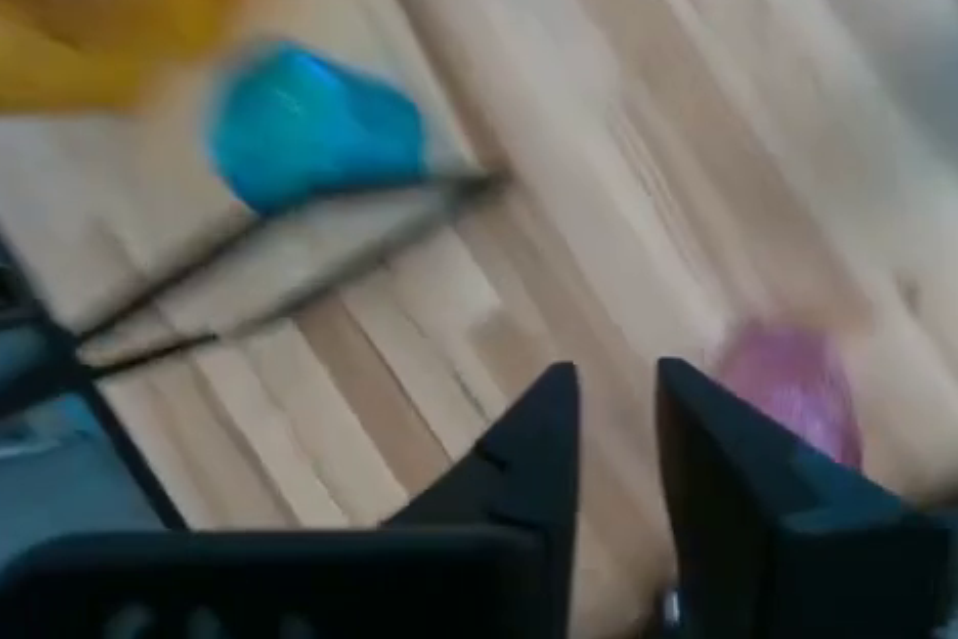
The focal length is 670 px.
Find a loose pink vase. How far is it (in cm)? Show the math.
Pixel: (785, 388)
Edges: (730, 332), (856, 416)
Apparent size = sqrt((856 - 730)**2 + (416 - 332)**2) = 151 px
True size ~ 7.5 cm
Distance = focal length * true size / apparent size = 670 * 7.5 / 151 = 33.3 cm
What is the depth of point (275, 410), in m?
0.453
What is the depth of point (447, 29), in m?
0.374
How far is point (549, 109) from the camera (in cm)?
36.3
